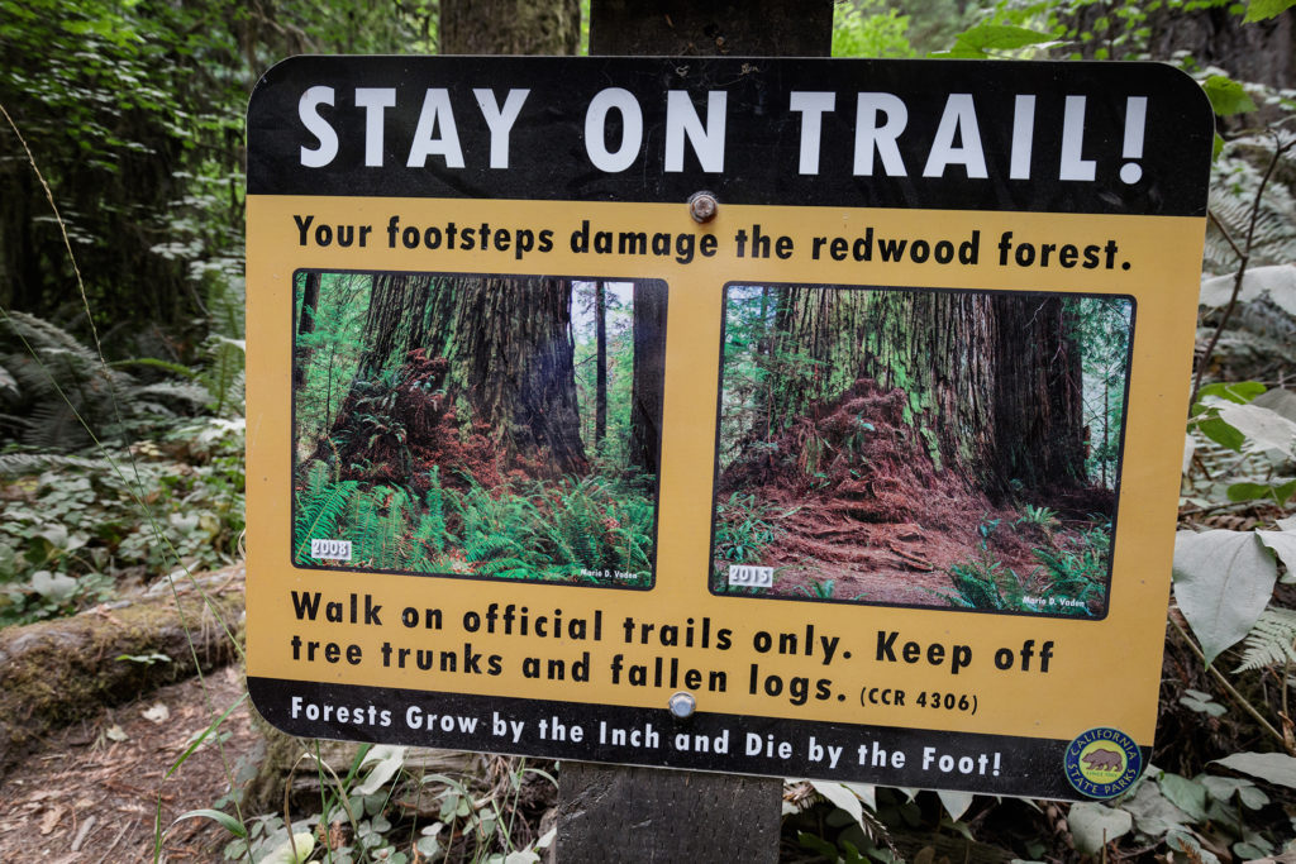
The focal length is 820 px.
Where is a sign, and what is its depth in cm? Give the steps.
Location: (720, 407)
Edges: (248, 394), (1181, 426)
Apparent size = sqrt((1181 - 248)**2 + (426 - 394)**2) = 934 px
Physical size ~ 44.0 cm
Distance = focal length * physical size / apparent size = 820 * 44.0 / 934 = 38.6 cm
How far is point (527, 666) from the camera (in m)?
0.402
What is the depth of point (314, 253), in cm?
40.3
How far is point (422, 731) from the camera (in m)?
0.410
